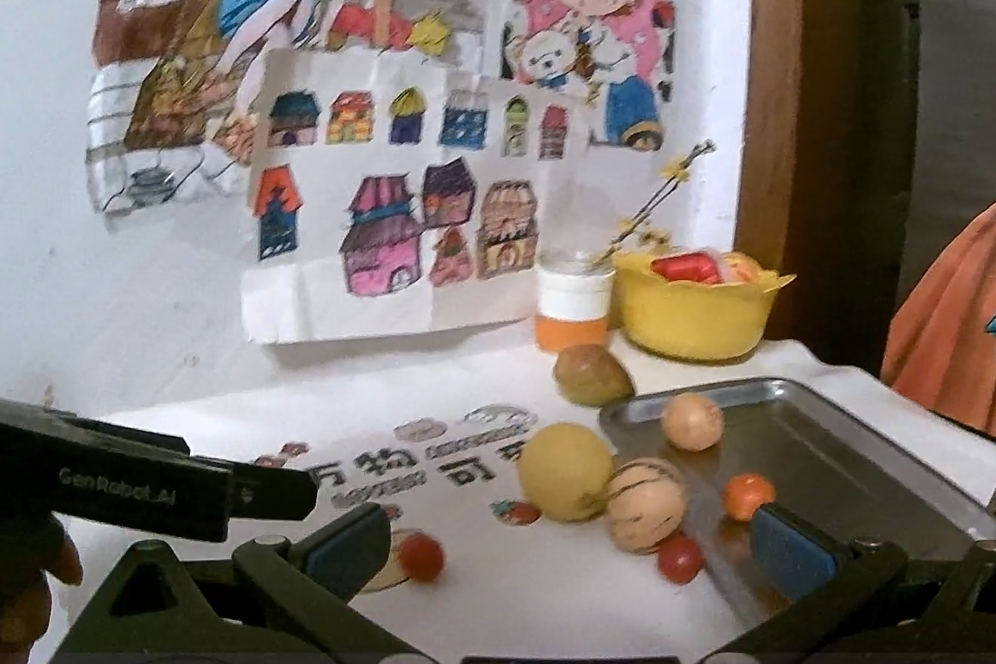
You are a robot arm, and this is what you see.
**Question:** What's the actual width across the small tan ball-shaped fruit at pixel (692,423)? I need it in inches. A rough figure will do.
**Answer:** 2in

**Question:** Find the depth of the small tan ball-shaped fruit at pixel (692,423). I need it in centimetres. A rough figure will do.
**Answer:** 41cm

